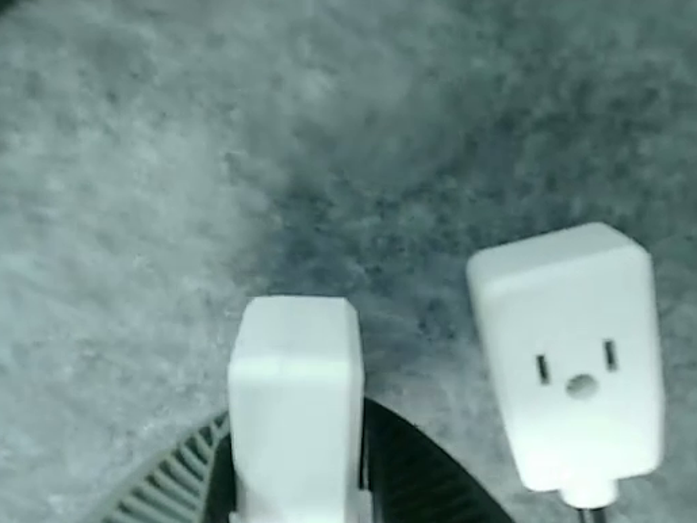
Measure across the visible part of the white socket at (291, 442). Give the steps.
Real size ≈ 2.3 cm
Endpoints: (232, 442), (360, 442)
Apparent size = 360 − 232 = 128 px
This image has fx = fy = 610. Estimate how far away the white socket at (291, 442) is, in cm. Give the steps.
Depth = focal length × real size / apparent size = 610 × 2.3 / 128 = 11.0 cm
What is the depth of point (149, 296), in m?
0.144
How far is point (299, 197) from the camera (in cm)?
13.2
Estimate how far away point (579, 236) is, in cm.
11.4
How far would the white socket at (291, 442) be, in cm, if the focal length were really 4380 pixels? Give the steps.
Depth = focal length × real size / apparent size = 4380 × 2.3 / 128 = 78.7 cm
